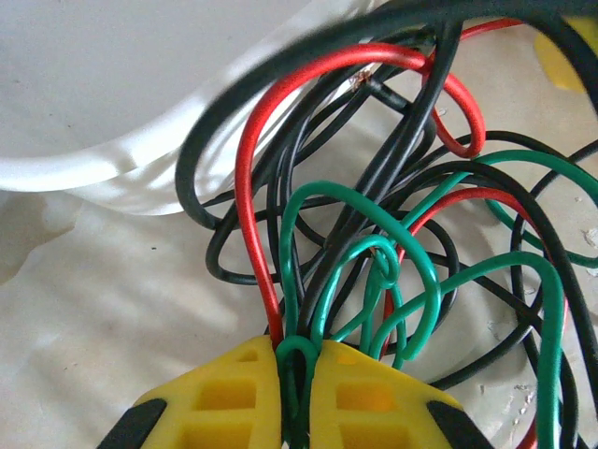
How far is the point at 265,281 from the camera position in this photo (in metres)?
0.08

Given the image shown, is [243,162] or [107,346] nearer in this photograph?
[243,162]

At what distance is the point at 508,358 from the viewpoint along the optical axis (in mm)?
115

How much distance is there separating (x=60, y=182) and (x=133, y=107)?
87mm

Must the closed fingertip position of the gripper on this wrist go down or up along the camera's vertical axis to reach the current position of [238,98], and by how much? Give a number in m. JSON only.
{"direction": "up", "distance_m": 0.057}

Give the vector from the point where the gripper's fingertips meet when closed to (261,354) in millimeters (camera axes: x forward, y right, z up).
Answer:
(-10, -8, 5)

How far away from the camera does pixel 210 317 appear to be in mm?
125

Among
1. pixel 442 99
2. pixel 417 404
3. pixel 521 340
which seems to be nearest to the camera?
pixel 417 404

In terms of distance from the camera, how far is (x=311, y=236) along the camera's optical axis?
12.6 cm

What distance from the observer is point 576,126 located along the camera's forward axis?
0.13m

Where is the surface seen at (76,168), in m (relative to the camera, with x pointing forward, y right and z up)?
(0.068, -0.041, 0.011)

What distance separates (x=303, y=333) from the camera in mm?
83

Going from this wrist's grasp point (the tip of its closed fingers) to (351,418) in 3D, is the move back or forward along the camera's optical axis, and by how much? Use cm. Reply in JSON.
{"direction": "back", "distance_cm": 3.5}

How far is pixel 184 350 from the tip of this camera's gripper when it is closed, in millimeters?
48

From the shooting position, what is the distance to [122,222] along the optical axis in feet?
0.44

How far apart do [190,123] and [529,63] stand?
140 mm

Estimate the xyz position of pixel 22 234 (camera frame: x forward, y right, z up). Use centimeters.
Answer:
(13.7, -10.2, -0.3)

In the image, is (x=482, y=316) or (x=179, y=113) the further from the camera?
(x=482, y=316)

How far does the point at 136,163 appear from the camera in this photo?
7.0 cm

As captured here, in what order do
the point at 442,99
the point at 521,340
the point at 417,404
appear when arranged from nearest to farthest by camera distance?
the point at 417,404, the point at 521,340, the point at 442,99

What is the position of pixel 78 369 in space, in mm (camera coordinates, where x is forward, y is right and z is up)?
(123, -73, -48)

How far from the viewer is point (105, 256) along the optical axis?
0.13 meters

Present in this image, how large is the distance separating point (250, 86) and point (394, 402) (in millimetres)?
62

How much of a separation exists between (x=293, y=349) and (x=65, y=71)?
0.490 feet

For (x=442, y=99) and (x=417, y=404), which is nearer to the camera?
(x=417, y=404)

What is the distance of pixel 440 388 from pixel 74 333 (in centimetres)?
12.3

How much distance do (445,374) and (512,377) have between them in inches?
0.81
